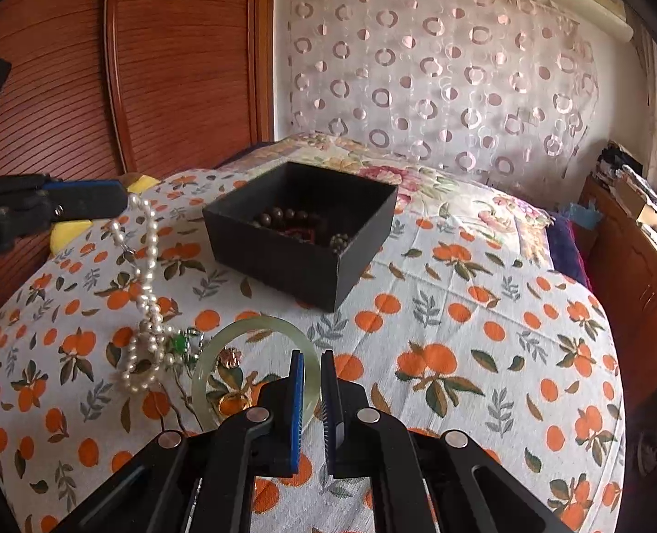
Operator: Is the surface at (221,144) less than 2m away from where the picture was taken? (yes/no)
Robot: Yes
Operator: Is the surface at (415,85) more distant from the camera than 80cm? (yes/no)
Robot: Yes
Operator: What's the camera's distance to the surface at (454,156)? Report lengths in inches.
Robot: It's about 70.6in away.
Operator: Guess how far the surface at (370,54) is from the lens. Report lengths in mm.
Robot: Maybe 1577mm.
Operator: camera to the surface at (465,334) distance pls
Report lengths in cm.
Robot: About 19.9cm from the camera.
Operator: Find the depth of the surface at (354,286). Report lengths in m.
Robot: Looks like 0.233m.
